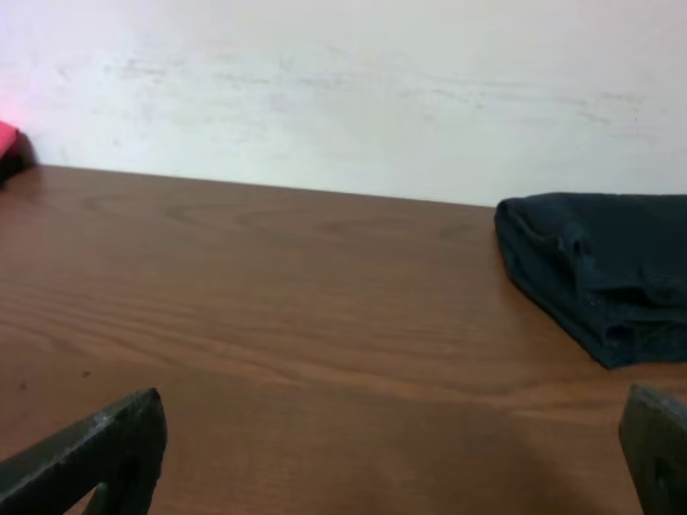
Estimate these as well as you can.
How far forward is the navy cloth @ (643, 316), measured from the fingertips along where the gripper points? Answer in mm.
245 millimetres.

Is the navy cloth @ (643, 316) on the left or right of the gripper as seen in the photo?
Right.

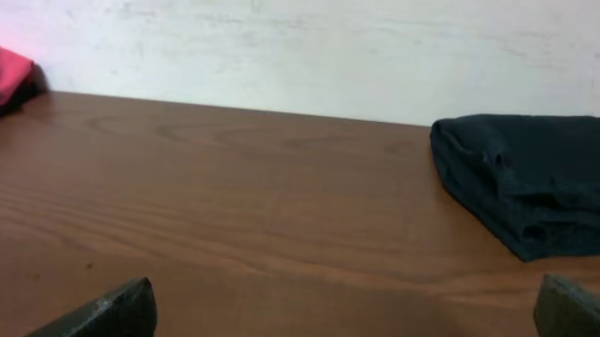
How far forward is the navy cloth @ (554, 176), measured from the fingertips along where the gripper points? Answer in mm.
321 millimetres.

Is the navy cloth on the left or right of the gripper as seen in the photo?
Right.

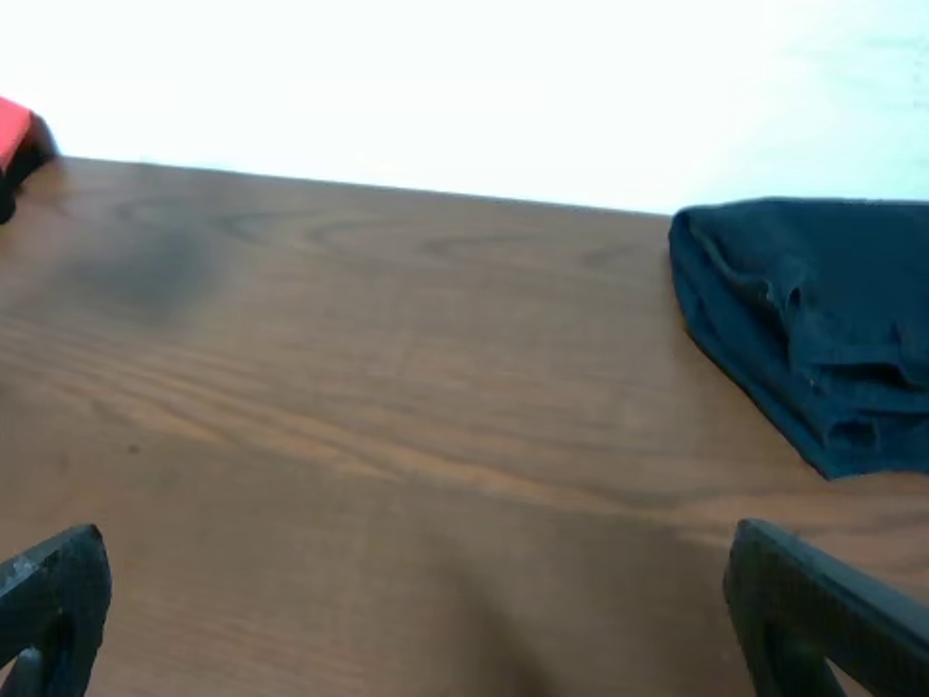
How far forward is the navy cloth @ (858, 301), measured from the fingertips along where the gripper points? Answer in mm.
301 millimetres.

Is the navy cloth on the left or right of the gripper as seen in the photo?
Right.

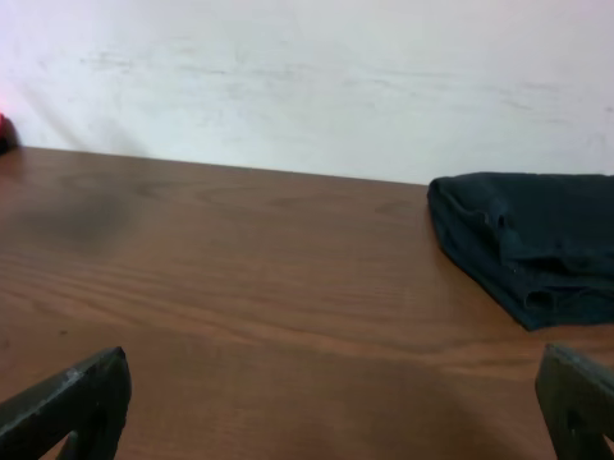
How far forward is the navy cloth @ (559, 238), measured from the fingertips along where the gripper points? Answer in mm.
319 millimetres.

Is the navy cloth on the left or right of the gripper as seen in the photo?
Right.

